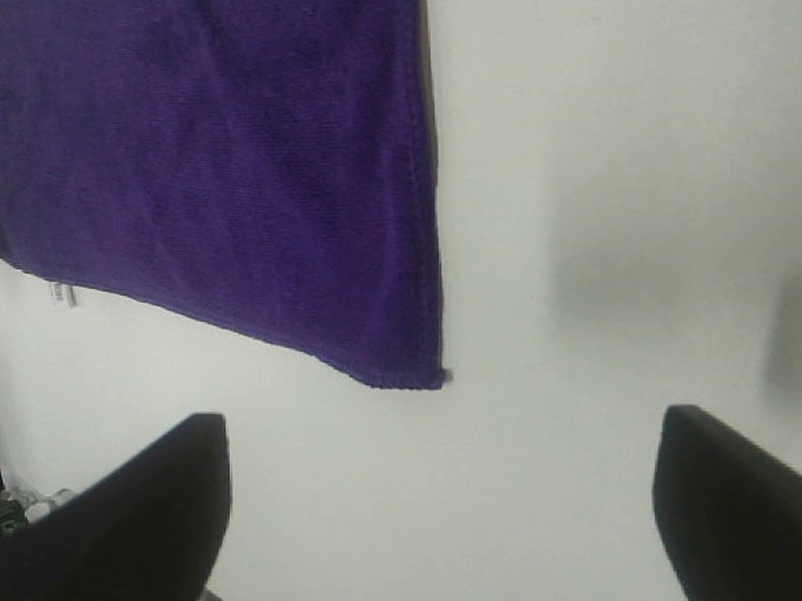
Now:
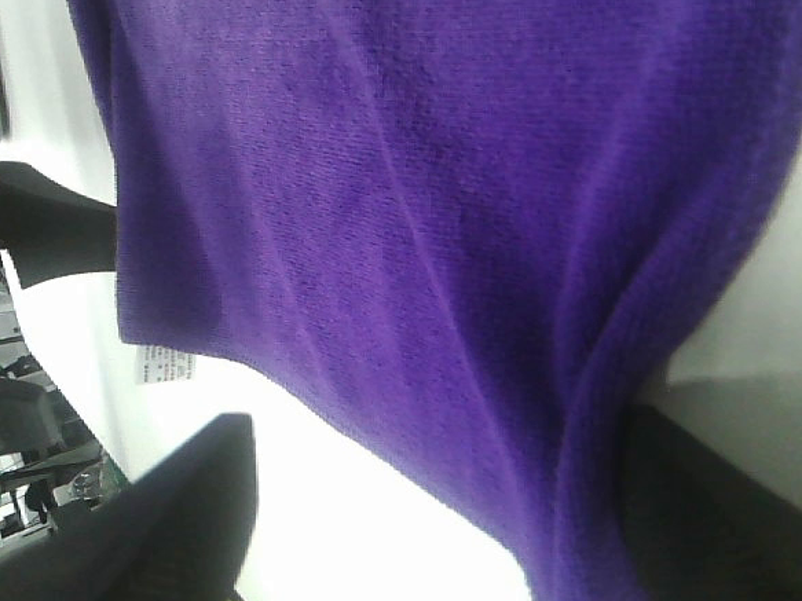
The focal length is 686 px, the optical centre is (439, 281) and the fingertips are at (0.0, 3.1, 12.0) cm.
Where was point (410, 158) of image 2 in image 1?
[233, 81]
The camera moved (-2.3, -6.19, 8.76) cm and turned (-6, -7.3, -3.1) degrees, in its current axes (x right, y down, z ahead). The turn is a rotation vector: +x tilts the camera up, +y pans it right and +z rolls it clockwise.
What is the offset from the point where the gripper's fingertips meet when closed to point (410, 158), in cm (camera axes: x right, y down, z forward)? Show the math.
Match in image 1: (233, 81)
Lens distortion: small
With the camera's turn undone = (233, 81) rotated by (6, 7.3, 3.1) degrees = (332, -1)
Shift in y = -1 − 158 = -159 px
Pixels from centre = -1 − 281 = -282 px
Depth = (focal length × move down − pixels from centre × move ahead) / shift = (686 × (-6.19) − (-282) × 8.76) / (-159) = (-4246.34 − (-2470.32)) / (-159) = -1776.02 / (-159) = 11.2 cm
Right of the camera = (x − centre x) × depth / focal length = (410 − 439) × 11.2 / 686 = -0.5 cm
Down from the camera = (y − centre y) × depth / focal length = (158 − 281) × 11.2 / 686 = -2.0 cm
From the fingertips = (right, down, depth) − fingertips = (-0.5, -2.0, 11.2) − (0.0, 3.1, 12.0) = (-0.5, -5.1, -0.8) cm
Would the fingertips close on that exact spot? no
